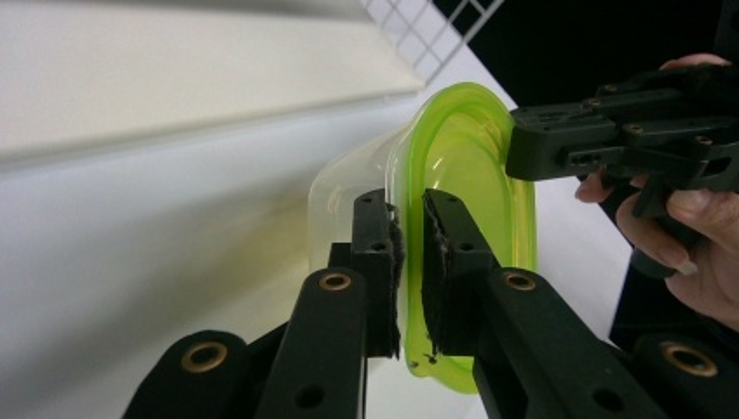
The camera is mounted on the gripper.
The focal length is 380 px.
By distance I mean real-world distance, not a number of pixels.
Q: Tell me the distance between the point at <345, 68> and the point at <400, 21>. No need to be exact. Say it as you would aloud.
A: Seventeen centimetres.
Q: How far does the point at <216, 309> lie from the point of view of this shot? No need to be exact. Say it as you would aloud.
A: Sixteen centimetres.
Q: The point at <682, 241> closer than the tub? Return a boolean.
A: False
